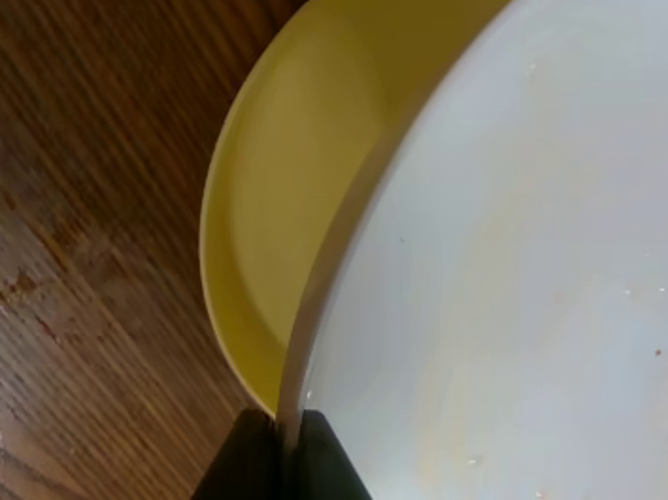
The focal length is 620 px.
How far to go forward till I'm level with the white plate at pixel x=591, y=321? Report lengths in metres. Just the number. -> 0.016
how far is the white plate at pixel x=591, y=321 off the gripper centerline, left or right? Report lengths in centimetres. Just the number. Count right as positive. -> 5.4
